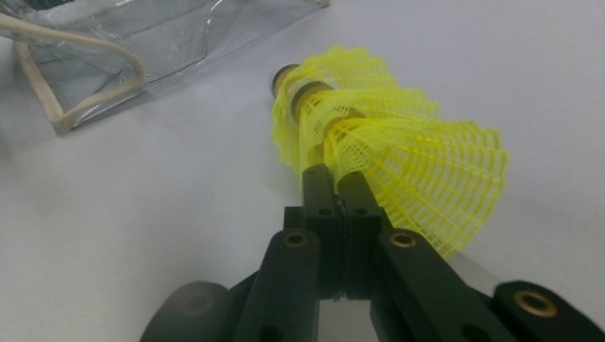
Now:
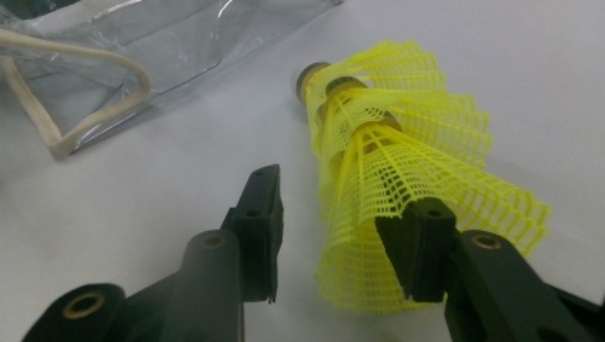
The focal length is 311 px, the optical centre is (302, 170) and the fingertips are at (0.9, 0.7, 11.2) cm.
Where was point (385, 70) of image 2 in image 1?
[347, 73]
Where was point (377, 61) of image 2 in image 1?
[338, 65]
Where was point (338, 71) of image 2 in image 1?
[307, 73]
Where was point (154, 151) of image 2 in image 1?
[143, 131]
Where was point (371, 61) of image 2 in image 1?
[333, 65]
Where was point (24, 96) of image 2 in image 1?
[35, 78]
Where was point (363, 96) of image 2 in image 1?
[330, 97]
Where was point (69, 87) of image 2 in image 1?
[74, 72]
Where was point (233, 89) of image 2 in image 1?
[216, 80]
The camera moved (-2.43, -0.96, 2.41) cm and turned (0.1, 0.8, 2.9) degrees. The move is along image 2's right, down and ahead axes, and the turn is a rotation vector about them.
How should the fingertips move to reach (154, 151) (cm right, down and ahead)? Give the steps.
Same point in image 1: (143, 131)
Lens distortion: small, but the point shifts too little to triangulate reliably
Depth ≈ 18.1 cm
Right of the camera = (x − centre x) × depth / focal length = (154 − 302) × 18.1 / 311 = -8.6 cm
Down from the camera = (y − centre y) × depth / focal length = (151 − 170) × 18.1 / 311 = -1.1 cm
Offset = (right, down, depth) − fingertips = (-8.6, -1.1, 18.1) − (0.9, 0.7, 11.2) = (-9.5, -1.8, 6.9) cm
Between the fingers? no
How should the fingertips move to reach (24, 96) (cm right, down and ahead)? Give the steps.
Same point in image 1: (35, 78)
Lens distortion: small
Without the rotation = (35, 78) rotated by (-0.1, -0.8, -2.9) degrees = (23, 91)
Parallax in y = 91 − 96 = -5 px, too small to triangulate
Depth ≈ 22.2 cm
Right of the camera ≈ -20.0 cm
Down from the camera ≈ -5.4 cm
Offset = (right, down, depth) − fingertips = (-20.0, -5.4, 22.2) − (0.9, 0.7, 11.2) = (-20.9, -6.1, 11.0) cm
Between the fingers? no
